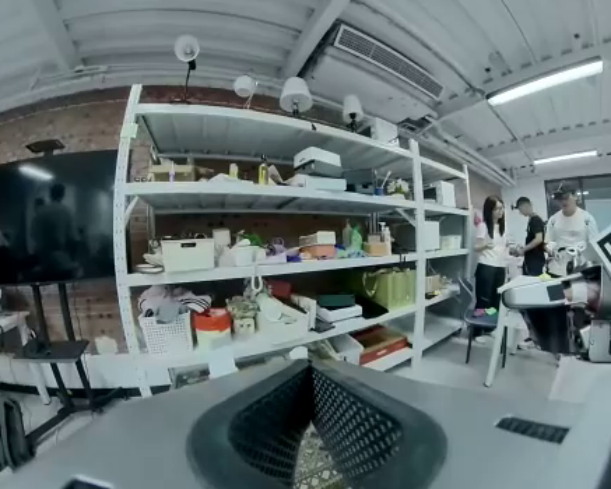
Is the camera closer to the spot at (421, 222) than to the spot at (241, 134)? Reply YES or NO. NO
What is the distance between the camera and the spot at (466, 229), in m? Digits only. 2.02
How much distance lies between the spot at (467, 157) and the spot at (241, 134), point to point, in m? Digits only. 3.45
